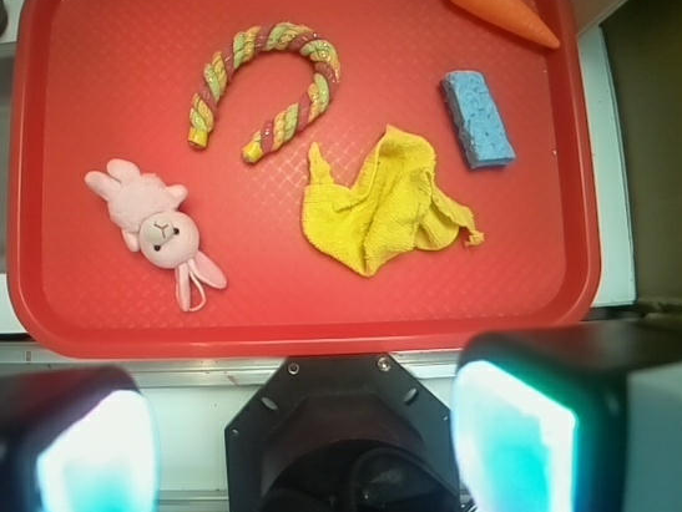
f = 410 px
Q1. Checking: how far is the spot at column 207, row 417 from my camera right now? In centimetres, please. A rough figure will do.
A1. about 27 cm

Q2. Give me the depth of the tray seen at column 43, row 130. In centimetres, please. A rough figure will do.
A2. about 27 cm

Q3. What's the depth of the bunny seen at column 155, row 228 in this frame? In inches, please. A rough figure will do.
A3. about 9 in

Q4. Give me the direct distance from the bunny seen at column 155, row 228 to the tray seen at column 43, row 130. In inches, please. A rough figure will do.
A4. about 5 in

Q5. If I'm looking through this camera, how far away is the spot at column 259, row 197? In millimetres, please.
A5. about 279 mm

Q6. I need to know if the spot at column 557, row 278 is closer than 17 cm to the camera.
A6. no

